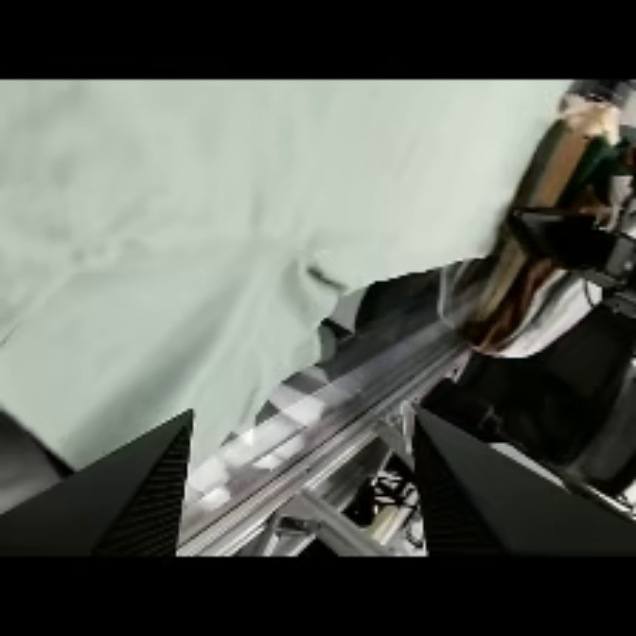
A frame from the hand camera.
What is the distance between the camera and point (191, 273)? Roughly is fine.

Looks like 33 centimeters.

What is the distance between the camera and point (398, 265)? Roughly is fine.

Looks like 58 centimeters.

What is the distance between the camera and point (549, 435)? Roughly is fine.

Looks like 179 centimeters.

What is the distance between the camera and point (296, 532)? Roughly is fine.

Looks like 56 centimeters.

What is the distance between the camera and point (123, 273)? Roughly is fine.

Looks like 28 centimeters.

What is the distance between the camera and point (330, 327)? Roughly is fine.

Looks like 53 centimeters.

